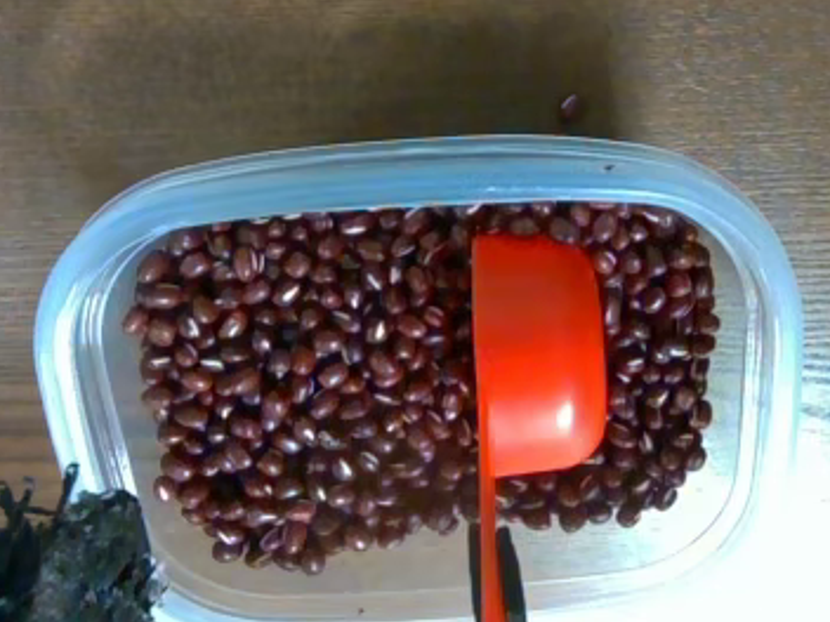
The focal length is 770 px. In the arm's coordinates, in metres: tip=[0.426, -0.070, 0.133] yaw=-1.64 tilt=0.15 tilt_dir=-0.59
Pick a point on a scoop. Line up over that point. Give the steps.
Scoop: at (536, 295)
Where the gripper would land: (500, 311)
Gap right in the picture ~ 0.008 m
Gap up in the picture ~ 0.003 m
Picture right, in the arm's axes = (cos(yaw), sin(yaw)) = (cos(-1.64), sin(-1.64)) = (-0.069, -0.998)
Picture up, in the arm's axes = (-sin(yaw), cos(yaw)) = (0.998, -0.069)
Move = gap right * picture right + gap up * picture up = 0.008 * (-0.069, -0.998) + 0.003 * (0.998, -0.069) = (0.002, -0.008) m
Goal = tip + move = (0.426, -0.070) + (0.002, -0.008) = (0.428, -0.078) m
Length of the move = sqrt(0.002**2 + (-0.008)**2) = 0.008 m
Lined up to begin with (within 0.02 m)? 0.008 < 0.02, so yes
